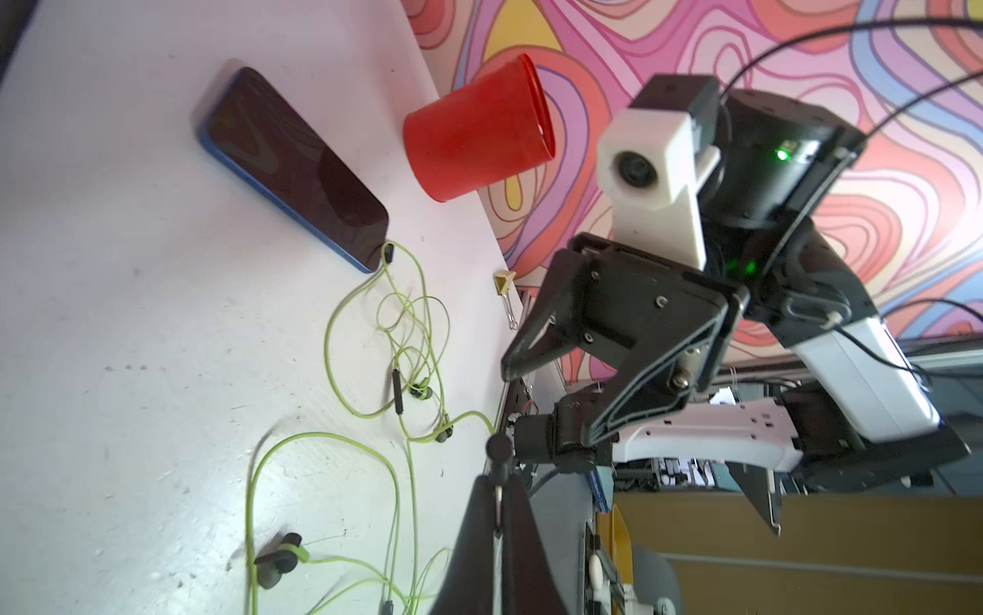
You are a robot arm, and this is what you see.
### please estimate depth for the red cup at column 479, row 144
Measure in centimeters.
It's 37.3 cm away.

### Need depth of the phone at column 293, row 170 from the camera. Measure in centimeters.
Estimated at 24.9 cm.

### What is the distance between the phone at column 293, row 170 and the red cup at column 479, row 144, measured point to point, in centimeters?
19.4 cm or so.

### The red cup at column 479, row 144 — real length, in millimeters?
It comes to about 183 mm.

